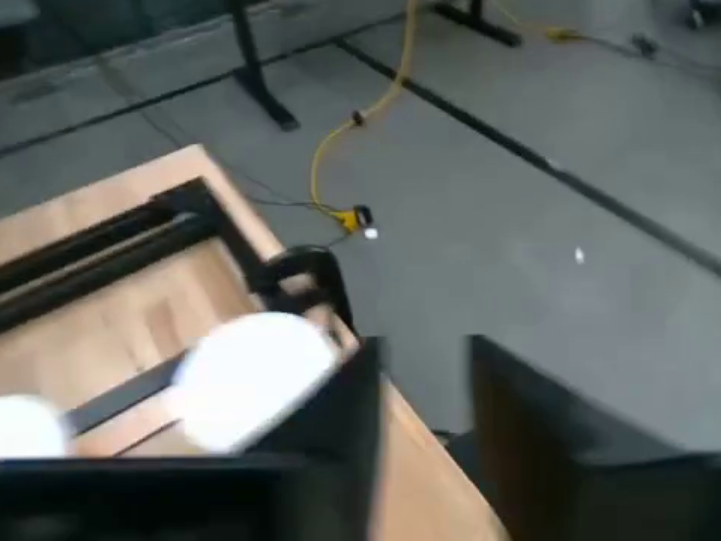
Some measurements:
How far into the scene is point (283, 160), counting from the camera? Approximately 2052 millimetres
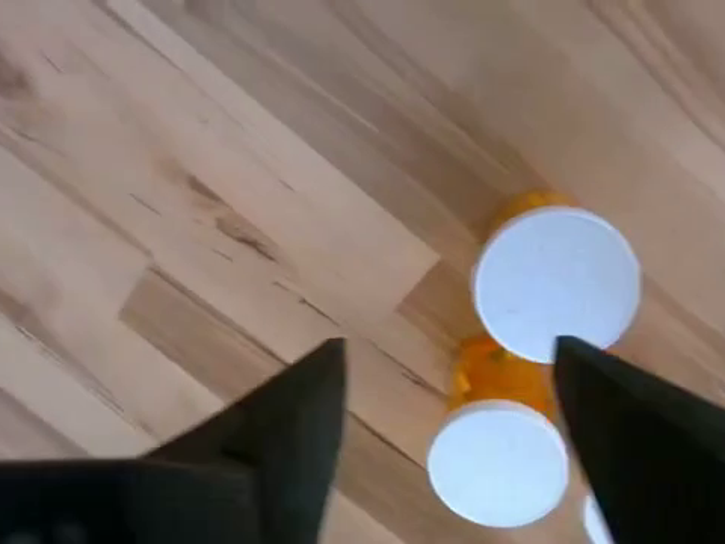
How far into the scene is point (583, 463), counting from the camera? Approximately 89 millimetres
